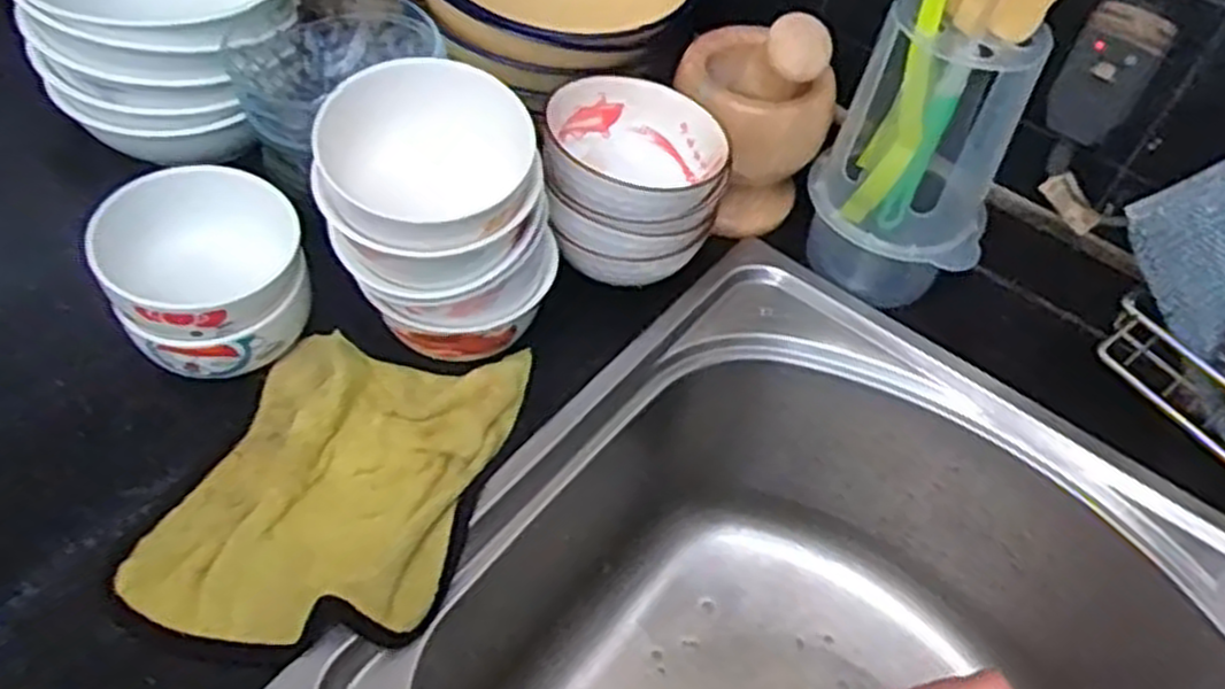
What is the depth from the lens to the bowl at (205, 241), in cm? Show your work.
Edge pixels: (84, 251), (301, 251)
Physical size parallel to the image plane ≈ 12.1 cm
Size in the image = 301 - 84 = 217 px
Focal length ≈ 910 px
Distance = focal length · physical size / size in the image = 910 · 12.1 / 217 = 50.7 cm
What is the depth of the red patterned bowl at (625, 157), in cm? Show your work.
Edge pixels: (543, 149), (729, 149)
Physical size parallel to the image plane ≈ 11.1 cm
Size in the image = 729 - 543 = 186 px
Distance = focal length · physical size / size in the image = 910 · 11.1 / 186 = 54.3 cm
